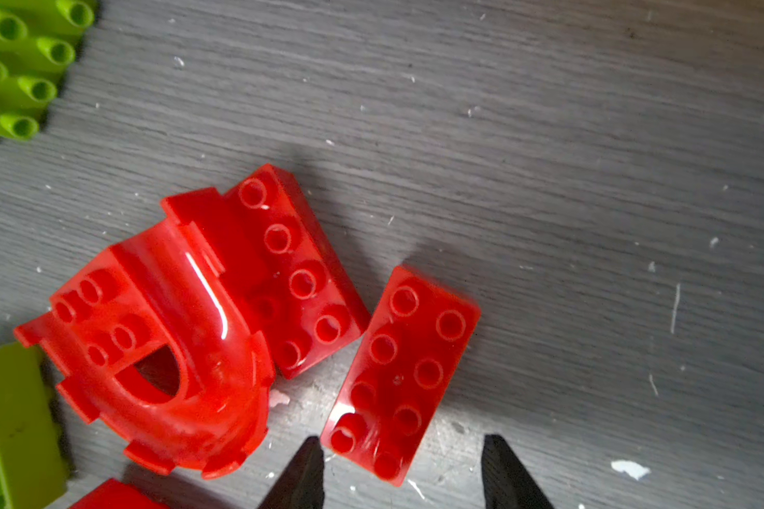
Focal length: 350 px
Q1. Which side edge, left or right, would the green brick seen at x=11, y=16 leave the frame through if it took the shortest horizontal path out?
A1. left

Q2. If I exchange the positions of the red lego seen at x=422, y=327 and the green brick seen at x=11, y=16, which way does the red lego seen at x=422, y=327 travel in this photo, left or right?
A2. left

